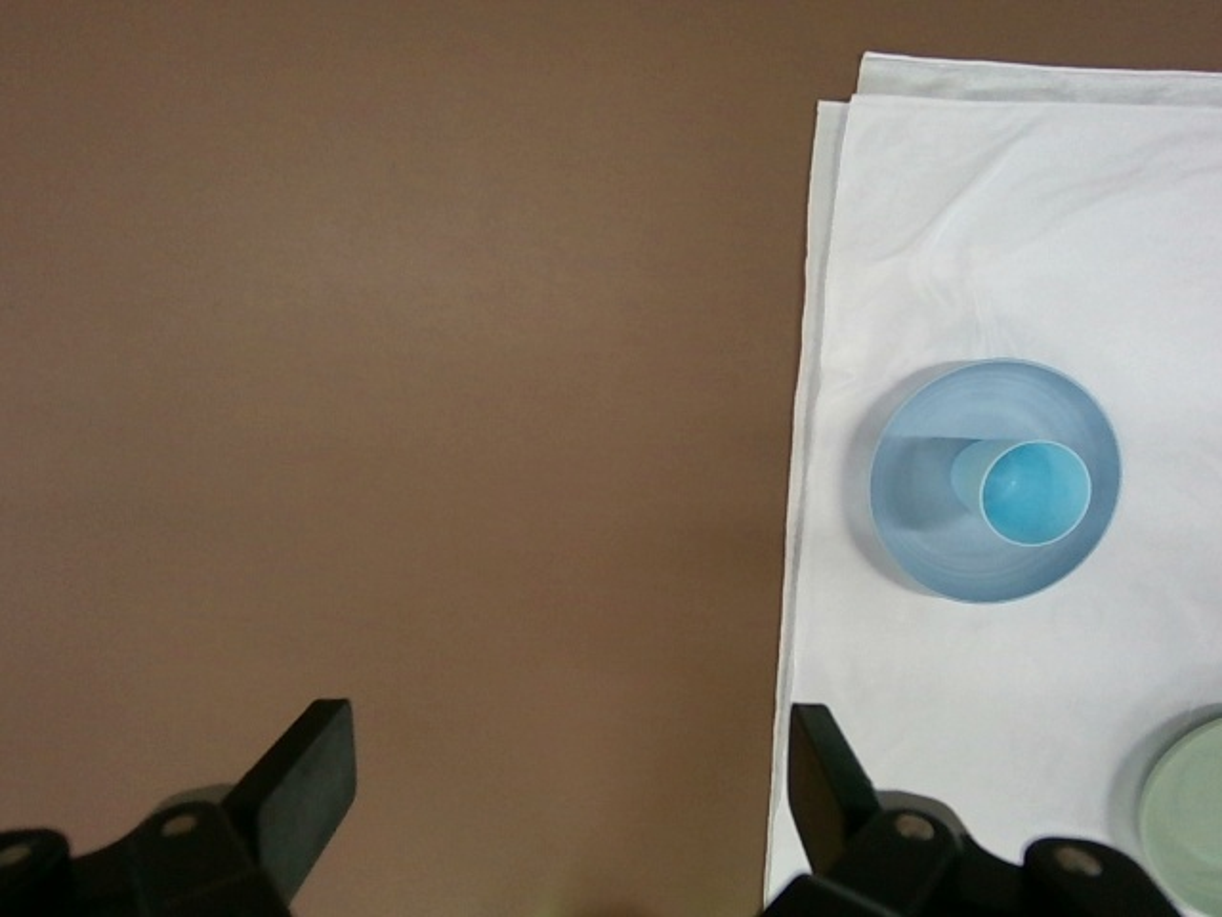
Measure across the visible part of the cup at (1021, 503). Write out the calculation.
Physical span ≈ 7.9 cm
Endpoints: (1021, 440), (1021, 545)
Span in the image = 545 - 440 = 105 px
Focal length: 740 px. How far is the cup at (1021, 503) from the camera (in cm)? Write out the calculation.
Distance from the camera = focal length × physical span / span in the image = 740 × 7.9 / 105 = 55.7 cm
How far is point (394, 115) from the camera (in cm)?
58.3
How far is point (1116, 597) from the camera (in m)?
0.615
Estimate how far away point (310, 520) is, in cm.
63.8
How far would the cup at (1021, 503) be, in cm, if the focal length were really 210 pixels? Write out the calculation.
Distance from the camera = focal length × physical span / span in the image = 210 × 7.9 / 105 = 15.8 cm
